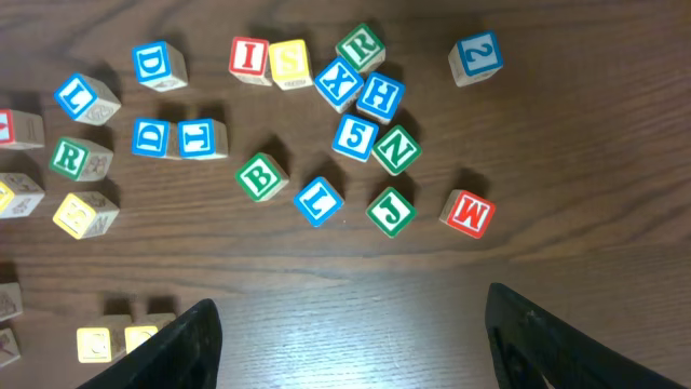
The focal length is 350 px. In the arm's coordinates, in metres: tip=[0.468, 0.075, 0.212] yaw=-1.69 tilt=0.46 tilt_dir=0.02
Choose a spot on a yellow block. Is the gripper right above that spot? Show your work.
Yellow block: pixel (286, 52)
Spot straight below the gripper: (359, 238)
Error right in the image: about -0.059 m
Error up in the image: about 0.153 m
Image right, in the arm's axes = (cos(yaw), sin(yaw)) = (cos(-1.69), sin(-1.69)) = (-0.119, -0.993)
Image up, in the arm's axes = (-sin(yaw), cos(yaw)) = (0.993, -0.119)
Move = error right * image right + error up * image up = -0.059 * (-0.119, -0.993) + 0.153 * (0.993, -0.119) = (0.159, 0.040) m
Goal = tip + move = (0.468, 0.075) + (0.159, 0.040) = (0.627, 0.115) m
Length of the move = sqrt(0.159^2 + 0.040^2) = 0.164 m
Lined up (within 0.02 m)? 0.164 >= 0.02, so no
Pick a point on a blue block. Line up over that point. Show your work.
Blue block: pixel (317, 201)
Spot straight below the gripper: (359, 238)
Error right in the image: about -0.033 m
Error up in the image: about 0.032 m
Image right, in the arm's axes = (cos(yaw), sin(yaw)) = (cos(-1.69), sin(-1.69)) = (-0.119, -0.993)
Image up, in the arm's axes = (-sin(yaw), cos(yaw)) = (0.993, -0.119)
Move = error right * image right + error up * image up = -0.033 * (-0.119, -0.993) + 0.032 * (0.993, -0.119) = (0.036, 0.029) m
Goal = tip + move = (0.468, 0.075) + (0.036, 0.029) = (0.504, 0.104) m
Length of the move = sqrt(0.036^2 + 0.029^2) = 0.046 m
Lined up to begin with (within 0.02 m)? 0.046 >= 0.02, so no
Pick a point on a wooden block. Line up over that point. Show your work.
Wooden block: pixel (87, 212)
Spot straight below the gripper: (359, 238)
Error right in the image: about -0.232 m
Error up in the image: about 0.022 m
Image right, in the arm's axes = (cos(yaw), sin(yaw)) = (cos(-1.69), sin(-1.69)) = (-0.119, -0.993)
Image up, in the arm's axes = (-sin(yaw), cos(yaw)) = (0.993, -0.119)
Move = error right * image right + error up * image up = -0.232 * (-0.119, -0.993) + 0.022 * (0.993, -0.119) = (0.049, 0.228) m
Goal = tip + move = (0.468, 0.075) + (0.049, 0.228) = (0.517, 0.303) m
Length of the move = sqrt(0.049^2 + 0.228^2) = 0.233 m
Lined up to begin with (within 0.02 m)? 0.233 >= 0.02, so no
